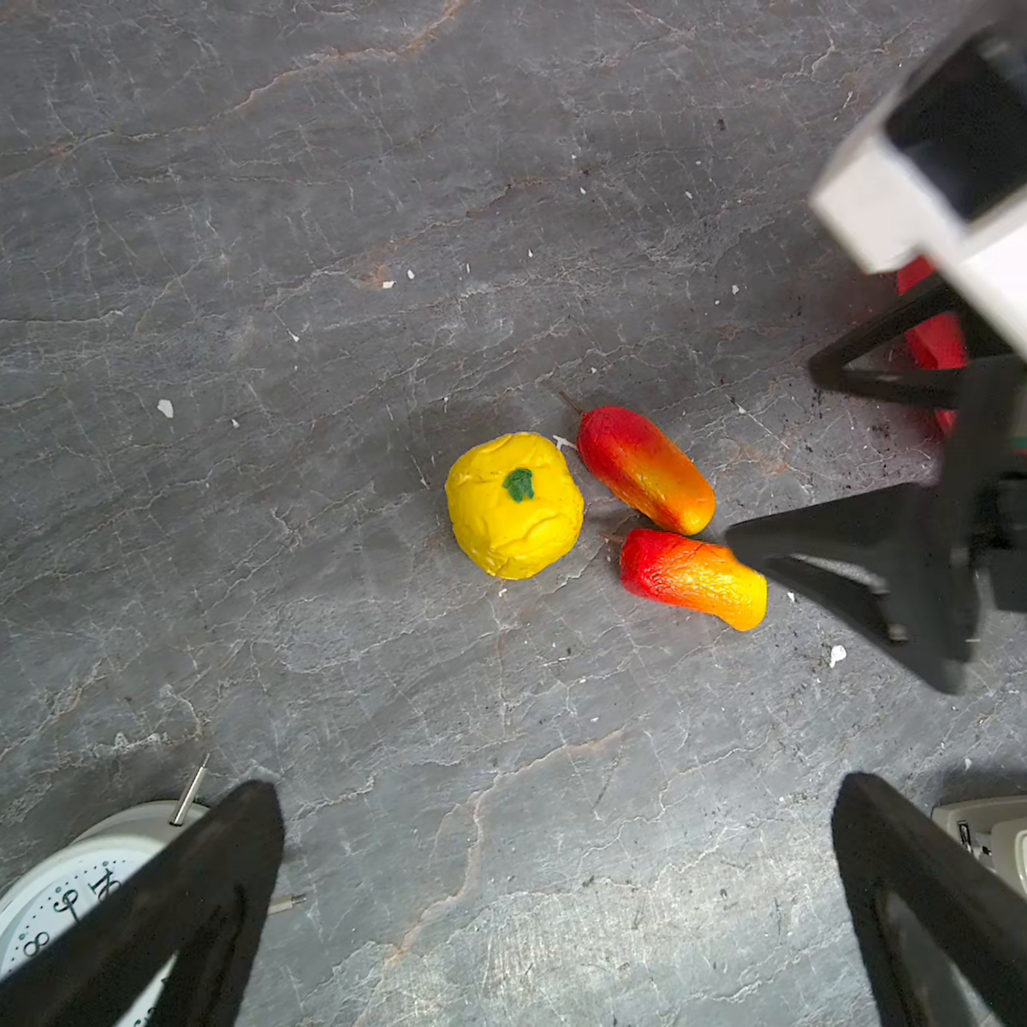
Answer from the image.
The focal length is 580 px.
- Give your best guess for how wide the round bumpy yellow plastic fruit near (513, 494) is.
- approximately 5.7 centimetres
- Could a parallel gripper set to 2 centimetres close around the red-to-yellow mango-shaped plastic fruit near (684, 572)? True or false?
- false
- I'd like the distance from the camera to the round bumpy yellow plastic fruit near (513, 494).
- approximately 24.9 centimetres
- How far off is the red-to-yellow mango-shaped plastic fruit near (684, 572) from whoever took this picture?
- approximately 28.8 centimetres
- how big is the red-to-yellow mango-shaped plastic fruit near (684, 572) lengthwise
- approximately 7.8 centimetres
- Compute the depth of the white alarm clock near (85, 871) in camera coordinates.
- approximately 21.0 centimetres
